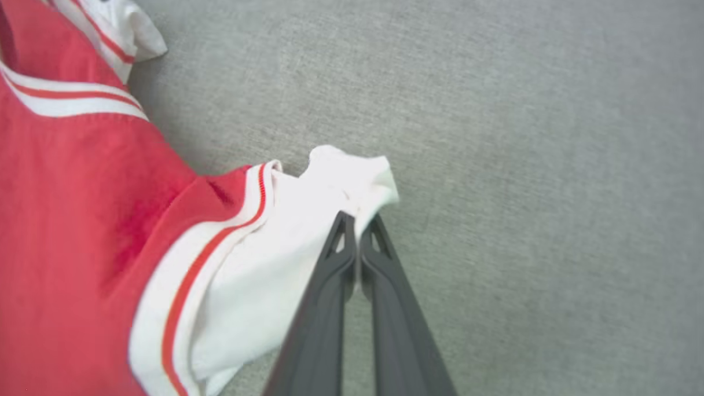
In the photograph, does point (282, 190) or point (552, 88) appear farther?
point (552, 88)

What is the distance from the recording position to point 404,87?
0.508 ft

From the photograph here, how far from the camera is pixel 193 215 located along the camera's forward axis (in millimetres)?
107

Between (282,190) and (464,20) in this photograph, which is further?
(464,20)

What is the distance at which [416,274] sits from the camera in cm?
14.1

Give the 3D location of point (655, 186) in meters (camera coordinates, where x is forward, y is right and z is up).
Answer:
(0.154, 0.175, 0.007)

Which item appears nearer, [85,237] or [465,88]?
[85,237]

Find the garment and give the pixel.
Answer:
(71, 225)

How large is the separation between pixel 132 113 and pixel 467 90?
16.5 cm

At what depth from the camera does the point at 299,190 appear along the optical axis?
116 millimetres

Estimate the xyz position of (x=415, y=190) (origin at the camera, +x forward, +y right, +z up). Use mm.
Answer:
(146, 33, 4)

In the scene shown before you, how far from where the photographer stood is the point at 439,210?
0.145 m

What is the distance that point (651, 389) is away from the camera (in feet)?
0.456

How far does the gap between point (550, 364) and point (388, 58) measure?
0.183 metres

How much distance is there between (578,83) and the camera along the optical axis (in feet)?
0.531

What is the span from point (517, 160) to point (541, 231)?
1.57 inches

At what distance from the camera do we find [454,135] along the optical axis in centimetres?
15.2

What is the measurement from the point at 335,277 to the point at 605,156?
175 millimetres
